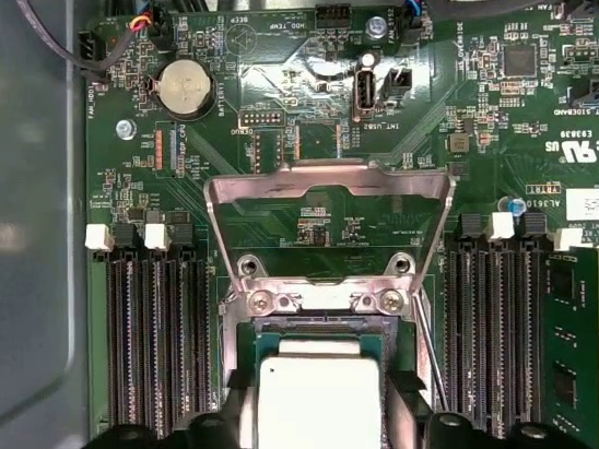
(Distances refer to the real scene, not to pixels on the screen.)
point-to-point distance pixel 178,51–pixel 179,172	4.6 cm.
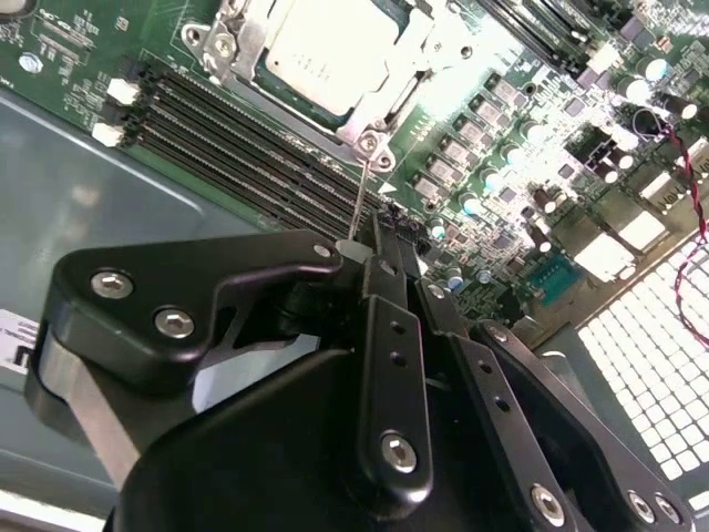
point-to-point distance pixel 506,156–pixel 702,446	12.7 cm.
